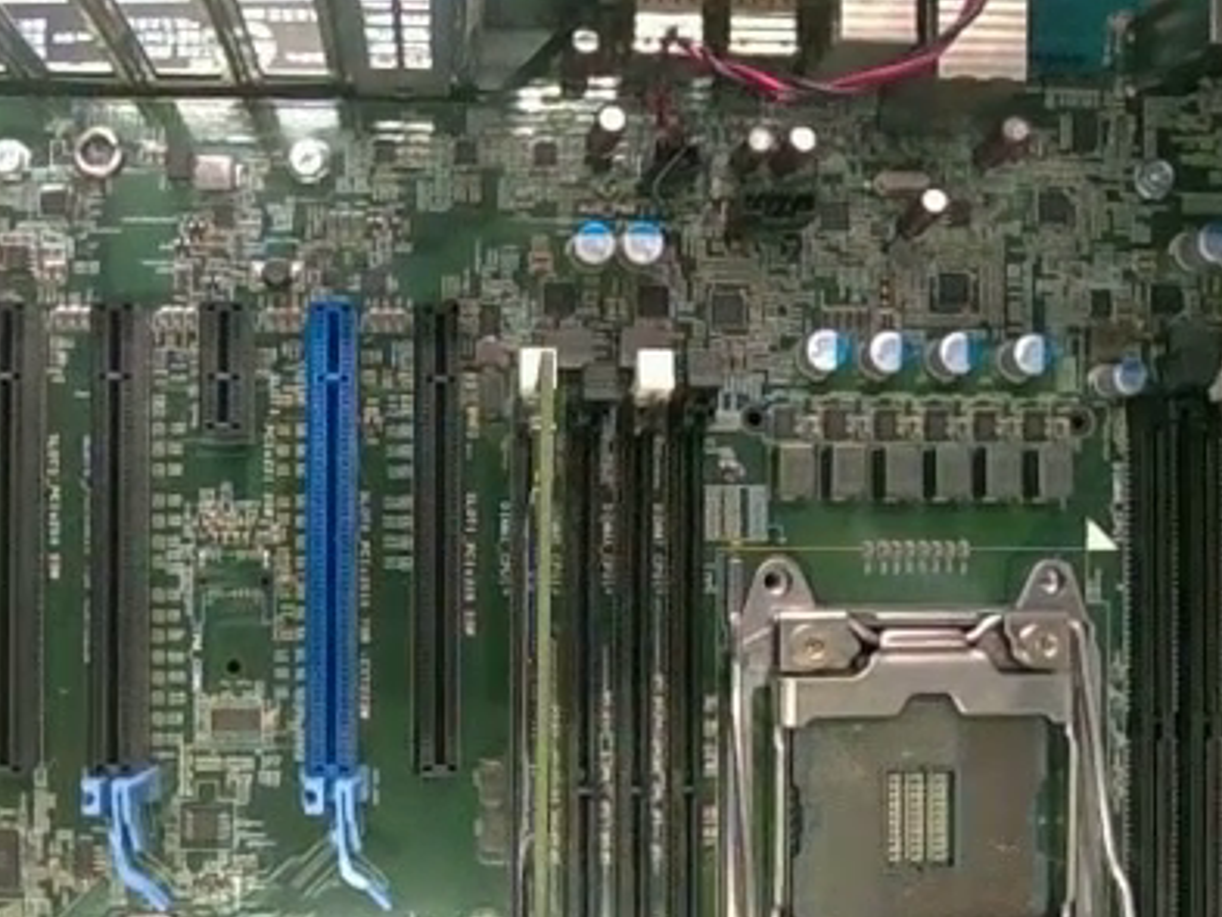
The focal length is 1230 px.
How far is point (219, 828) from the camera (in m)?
0.24
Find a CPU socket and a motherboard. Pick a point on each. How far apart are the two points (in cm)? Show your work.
CPU socket: pixel (925, 878), depth ≈ 24.4 cm
Motherboard: pixel (660, 536), depth ≈ 24.4 cm
Offset across the image ≈ 8.6 cm
Depth offset = 24.4 − 24.4 = 0.0 cm
Straight-line distance = √(offset across the image² + depth offset²) = √(8.6² + 0.0²) = 8.6 cm
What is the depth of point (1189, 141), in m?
0.25
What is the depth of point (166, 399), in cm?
24.1
